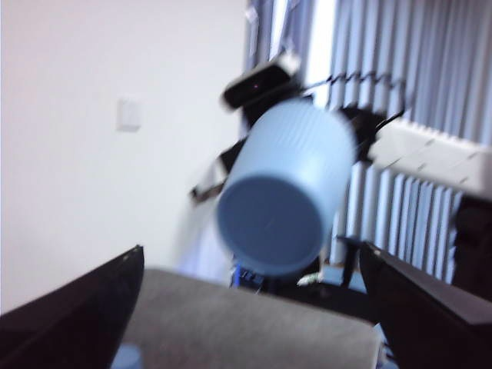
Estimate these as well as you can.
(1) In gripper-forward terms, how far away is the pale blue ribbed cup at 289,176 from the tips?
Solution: ~2.2 in
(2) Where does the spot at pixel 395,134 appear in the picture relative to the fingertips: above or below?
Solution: above
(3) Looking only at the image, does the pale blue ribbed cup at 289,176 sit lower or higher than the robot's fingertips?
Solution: higher
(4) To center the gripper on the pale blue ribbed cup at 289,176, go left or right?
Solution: right
